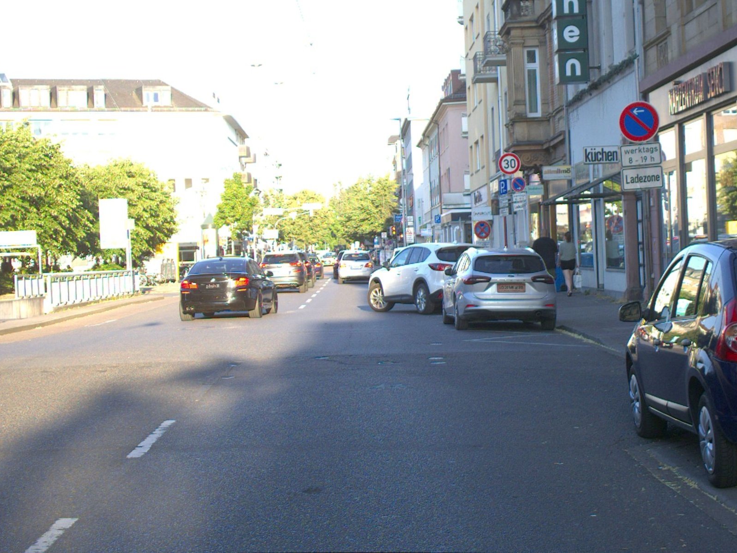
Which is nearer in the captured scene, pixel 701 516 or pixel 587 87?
pixel 701 516

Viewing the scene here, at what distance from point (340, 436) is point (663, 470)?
277cm

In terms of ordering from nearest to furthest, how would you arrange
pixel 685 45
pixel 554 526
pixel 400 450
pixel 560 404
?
1. pixel 554 526
2. pixel 400 450
3. pixel 560 404
4. pixel 685 45

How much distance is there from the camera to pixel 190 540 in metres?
8.26

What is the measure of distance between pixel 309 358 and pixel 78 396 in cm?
534

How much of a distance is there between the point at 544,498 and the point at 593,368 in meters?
9.38

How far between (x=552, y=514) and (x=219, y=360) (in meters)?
13.0

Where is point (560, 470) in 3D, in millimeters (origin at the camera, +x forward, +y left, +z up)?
(10828, -1314, -1321)

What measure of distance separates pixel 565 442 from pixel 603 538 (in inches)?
155

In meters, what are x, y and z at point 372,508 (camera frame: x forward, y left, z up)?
(9.34, -0.02, -1.36)

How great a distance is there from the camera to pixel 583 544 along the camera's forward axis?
8.17 m

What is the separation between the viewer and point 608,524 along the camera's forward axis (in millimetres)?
8810

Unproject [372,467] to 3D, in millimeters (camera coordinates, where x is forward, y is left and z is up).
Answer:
(10989, -27, -1317)

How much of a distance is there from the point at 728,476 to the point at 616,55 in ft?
98.1

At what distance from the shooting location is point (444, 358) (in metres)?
21.0

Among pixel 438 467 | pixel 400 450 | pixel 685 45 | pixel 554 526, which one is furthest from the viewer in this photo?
pixel 685 45

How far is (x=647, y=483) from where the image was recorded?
10.4 metres

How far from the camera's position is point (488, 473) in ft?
35.1

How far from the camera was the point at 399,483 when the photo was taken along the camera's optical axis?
10.2 meters

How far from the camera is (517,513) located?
362 inches

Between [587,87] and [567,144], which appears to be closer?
[587,87]

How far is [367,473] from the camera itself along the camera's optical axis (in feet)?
35.2

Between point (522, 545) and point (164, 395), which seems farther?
point (164, 395)
